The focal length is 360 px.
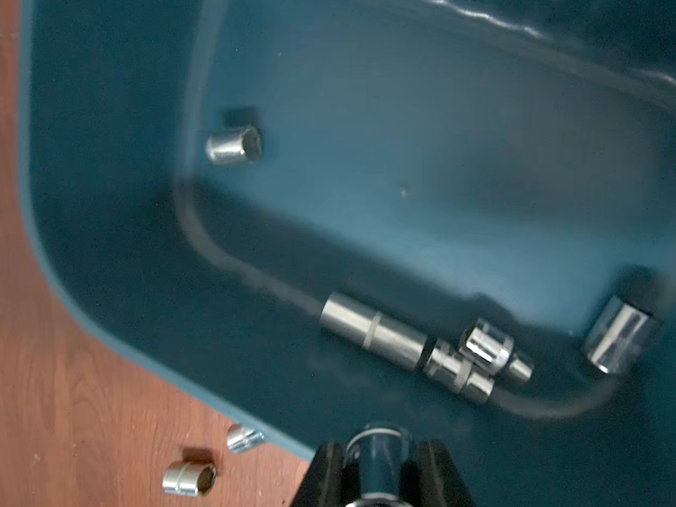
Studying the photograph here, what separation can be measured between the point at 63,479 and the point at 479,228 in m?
0.341

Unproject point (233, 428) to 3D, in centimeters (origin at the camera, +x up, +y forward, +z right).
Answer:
(-9.3, 21.5, -5.8)

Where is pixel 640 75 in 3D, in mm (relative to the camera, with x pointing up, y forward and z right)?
(59, 115, 107)

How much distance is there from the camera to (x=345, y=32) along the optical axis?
0.151 metres

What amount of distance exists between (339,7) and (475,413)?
6.57 inches

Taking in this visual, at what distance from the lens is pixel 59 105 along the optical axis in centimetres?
14.4

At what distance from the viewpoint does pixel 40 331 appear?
267 millimetres

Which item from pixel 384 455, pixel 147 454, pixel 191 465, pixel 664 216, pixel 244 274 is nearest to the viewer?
pixel 384 455

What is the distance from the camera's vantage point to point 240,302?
178 millimetres

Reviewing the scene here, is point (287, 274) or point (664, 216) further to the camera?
point (287, 274)

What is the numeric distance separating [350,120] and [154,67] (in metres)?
0.085

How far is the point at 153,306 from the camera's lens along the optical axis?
6.32 inches

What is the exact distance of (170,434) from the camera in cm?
24.5

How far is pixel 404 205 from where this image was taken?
0.514 ft

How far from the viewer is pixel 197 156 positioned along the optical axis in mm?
190

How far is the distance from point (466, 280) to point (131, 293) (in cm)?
13.9

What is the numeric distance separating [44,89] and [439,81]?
139 millimetres

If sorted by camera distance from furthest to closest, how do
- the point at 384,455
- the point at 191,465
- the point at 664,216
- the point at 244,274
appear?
the point at 191,465 → the point at 244,274 → the point at 664,216 → the point at 384,455

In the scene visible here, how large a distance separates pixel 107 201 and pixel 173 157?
36 mm

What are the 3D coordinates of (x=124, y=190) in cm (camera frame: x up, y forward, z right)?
(2.6, 17.8, -9.4)

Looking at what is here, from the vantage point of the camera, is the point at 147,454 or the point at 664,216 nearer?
the point at 664,216

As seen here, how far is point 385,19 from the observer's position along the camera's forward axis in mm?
144

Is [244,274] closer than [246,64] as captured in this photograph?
No
